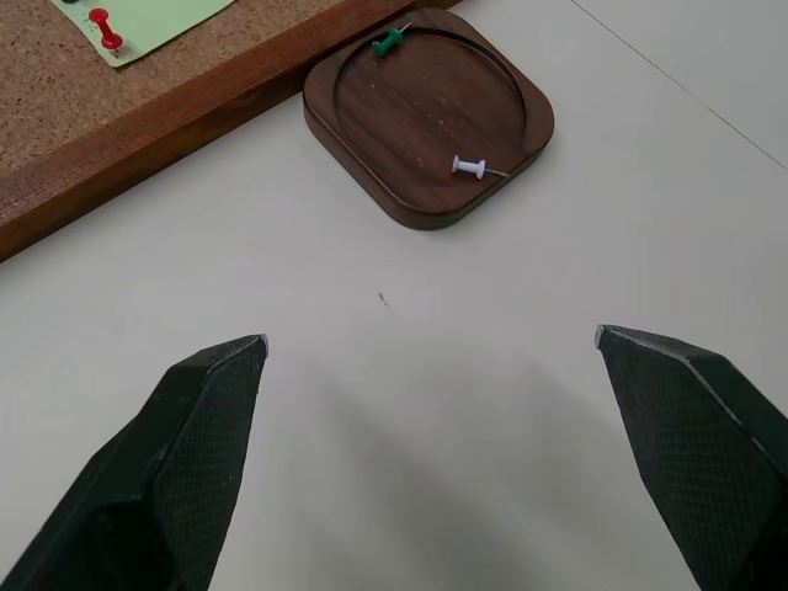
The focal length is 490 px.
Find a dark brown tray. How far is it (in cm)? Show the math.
Location: (395, 117)
Edges: (360, 39), (498, 190)
Span in pixels = √((498 - 360)² + (190 - 39)²) = 205 px
Physical span ≈ 8.9 cm
Depth = focal length · physical span / span in pixels = 490 · 8.9 / 205 = 21.3 cm
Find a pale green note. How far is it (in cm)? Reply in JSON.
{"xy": [145, 24], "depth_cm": 19.6}
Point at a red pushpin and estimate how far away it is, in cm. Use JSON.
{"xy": [111, 40], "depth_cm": 18.5}
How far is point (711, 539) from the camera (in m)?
0.067
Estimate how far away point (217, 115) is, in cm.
18.7
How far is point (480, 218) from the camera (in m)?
0.198
